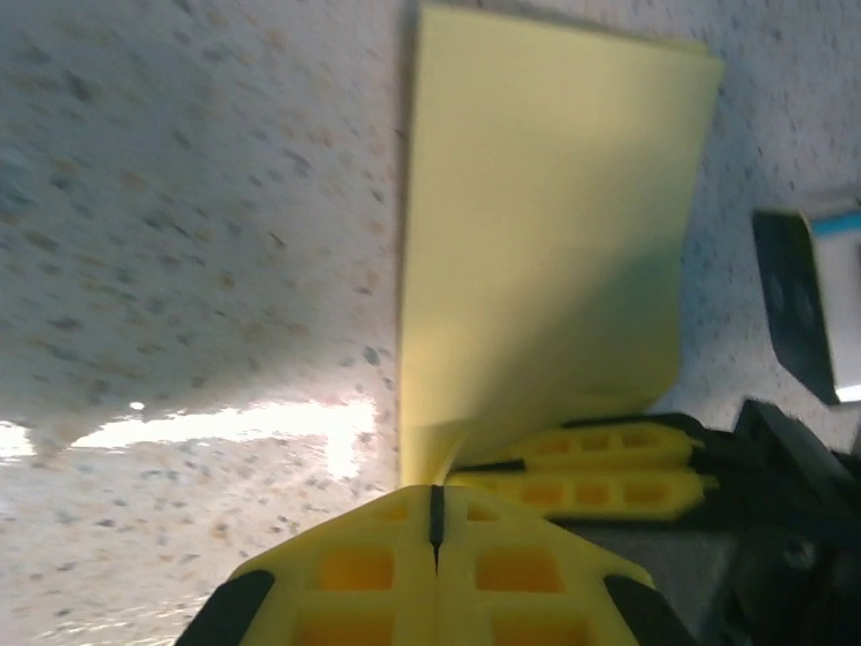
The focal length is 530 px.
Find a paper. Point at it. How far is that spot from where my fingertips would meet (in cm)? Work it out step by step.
Where the fingertips would meet: at (437, 514), depth: about 9.3 cm
Paper: at (557, 135), depth: about 12.7 cm
Ahead = object depth - fingertip depth = 12.7 - 9.3 = 3.4 cm
Right of the fingertips: about 3.0 cm
Down from the fingertips: about -8.0 cm
Straight-line distance = sqrt(ahead^2 + right^2 + down^2) = sqrt(3.4^2 + 3.0^2 + (-8.0)^2) = 9.2 cm
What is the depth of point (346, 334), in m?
0.117
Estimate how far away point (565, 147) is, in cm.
12.9
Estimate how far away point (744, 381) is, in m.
0.211
